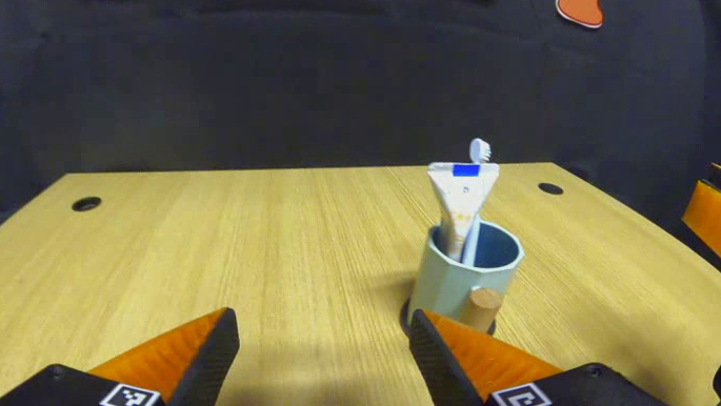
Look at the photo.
the spot at pixel 178,265 distance to camera ... 35.0 cm.
distance from camera to the spot at pixel 156,54 ... 38.8 cm.
straight-line distance the spot at pixel 178,265 to the wooden desktop @ 232,254 ... 6.9 cm.
